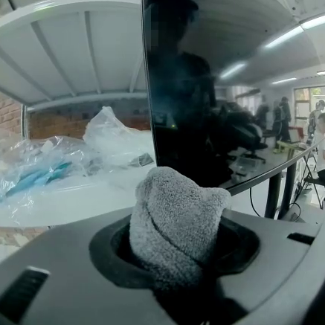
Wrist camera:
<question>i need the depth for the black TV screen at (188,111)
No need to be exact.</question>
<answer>approximately 0.11m</answer>
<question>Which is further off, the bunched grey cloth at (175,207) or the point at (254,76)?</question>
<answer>the point at (254,76)</answer>
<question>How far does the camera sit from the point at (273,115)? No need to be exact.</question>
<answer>approximately 0.13m</answer>
